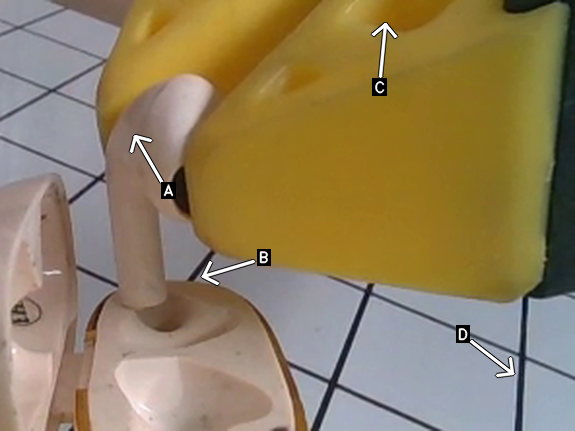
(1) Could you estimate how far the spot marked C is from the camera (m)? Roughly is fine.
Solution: About 0.09 m from the camera.
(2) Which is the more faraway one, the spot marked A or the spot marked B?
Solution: The spot marked B is the farther one.
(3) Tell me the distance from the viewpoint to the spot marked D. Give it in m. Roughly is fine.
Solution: Maybe 0.48 m.
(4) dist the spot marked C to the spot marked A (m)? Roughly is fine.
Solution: It comes to 0.03 m.
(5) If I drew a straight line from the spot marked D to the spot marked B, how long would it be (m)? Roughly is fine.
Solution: Roughly 0.19 m in a straight line.
